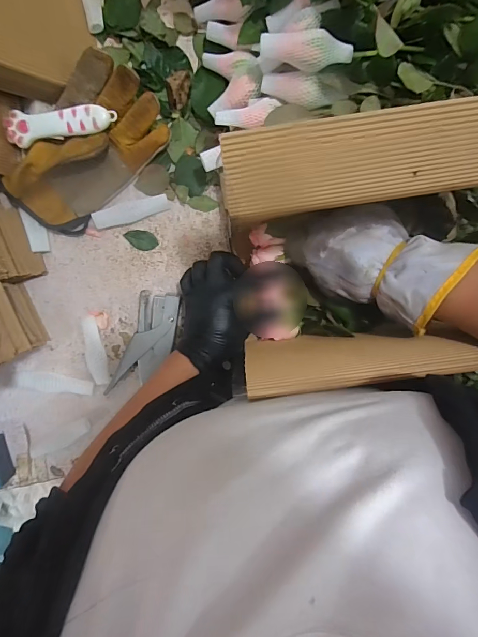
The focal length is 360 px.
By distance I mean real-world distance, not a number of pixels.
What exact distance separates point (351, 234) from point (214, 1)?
0.293m

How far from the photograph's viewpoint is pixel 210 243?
45.7 cm

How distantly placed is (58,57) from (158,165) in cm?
14.1

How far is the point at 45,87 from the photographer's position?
0.378 m

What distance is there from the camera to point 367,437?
0.187 m

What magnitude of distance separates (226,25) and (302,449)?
1.428 ft

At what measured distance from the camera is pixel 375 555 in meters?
0.151

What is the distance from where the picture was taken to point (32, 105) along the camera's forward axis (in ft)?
1.326

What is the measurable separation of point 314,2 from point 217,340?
33.0 cm

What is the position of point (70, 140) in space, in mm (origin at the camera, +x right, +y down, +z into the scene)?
(-180, -189, 388)

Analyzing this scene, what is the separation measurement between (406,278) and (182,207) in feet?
0.898

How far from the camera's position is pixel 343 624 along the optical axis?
142 mm

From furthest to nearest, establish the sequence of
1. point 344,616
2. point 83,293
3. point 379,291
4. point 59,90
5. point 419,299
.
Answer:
point 83,293 > point 59,90 > point 379,291 > point 419,299 > point 344,616

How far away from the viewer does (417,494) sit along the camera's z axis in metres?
0.159

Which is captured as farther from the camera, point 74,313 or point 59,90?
point 74,313

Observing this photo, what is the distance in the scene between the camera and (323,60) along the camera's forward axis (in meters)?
0.332

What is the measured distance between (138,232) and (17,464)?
1.154 feet

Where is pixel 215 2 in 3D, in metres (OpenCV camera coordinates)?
(-0.024, -0.335, 0.385)

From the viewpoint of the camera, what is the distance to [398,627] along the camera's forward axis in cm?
13.7

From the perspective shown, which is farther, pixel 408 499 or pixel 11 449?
pixel 11 449

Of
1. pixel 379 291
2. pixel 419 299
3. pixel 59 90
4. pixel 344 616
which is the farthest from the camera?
pixel 59 90

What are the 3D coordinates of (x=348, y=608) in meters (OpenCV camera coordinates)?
(0.043, 0.115, 0.144)

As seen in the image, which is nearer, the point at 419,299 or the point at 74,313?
the point at 419,299
